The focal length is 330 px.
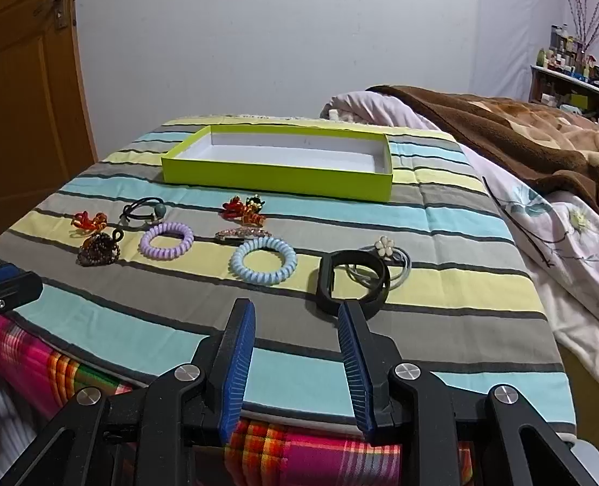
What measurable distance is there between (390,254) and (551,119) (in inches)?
46.91

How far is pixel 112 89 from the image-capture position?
1198 mm

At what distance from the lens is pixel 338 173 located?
34.6 centimetres

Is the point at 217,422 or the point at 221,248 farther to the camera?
the point at 221,248

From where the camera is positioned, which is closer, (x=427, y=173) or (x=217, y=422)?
(x=217, y=422)

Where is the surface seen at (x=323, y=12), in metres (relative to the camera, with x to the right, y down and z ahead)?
(0.113, -1.053, 1.254)

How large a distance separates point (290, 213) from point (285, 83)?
50.64 inches

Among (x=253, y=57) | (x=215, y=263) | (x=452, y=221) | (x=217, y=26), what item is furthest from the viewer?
(x=253, y=57)

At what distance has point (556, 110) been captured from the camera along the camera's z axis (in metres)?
1.071

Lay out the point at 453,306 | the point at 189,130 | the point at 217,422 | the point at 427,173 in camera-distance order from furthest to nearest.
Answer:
the point at 189,130, the point at 427,173, the point at 453,306, the point at 217,422

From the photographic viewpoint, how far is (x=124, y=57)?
1133 mm

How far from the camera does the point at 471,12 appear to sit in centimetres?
139.9

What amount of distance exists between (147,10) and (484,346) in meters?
1.552

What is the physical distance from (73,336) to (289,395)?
0.525 ft

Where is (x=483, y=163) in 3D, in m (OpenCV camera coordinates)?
(0.354, -0.148, 0.555)

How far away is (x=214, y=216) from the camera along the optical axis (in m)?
0.334

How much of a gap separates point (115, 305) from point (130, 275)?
37 mm

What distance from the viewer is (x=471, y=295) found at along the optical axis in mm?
239

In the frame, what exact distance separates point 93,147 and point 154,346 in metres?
1.127

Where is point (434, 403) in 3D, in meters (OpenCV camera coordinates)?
(0.031, 0.037, 0.066)

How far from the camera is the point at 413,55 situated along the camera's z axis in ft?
4.884

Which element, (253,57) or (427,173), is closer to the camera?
(427,173)

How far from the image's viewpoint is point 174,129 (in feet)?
1.950
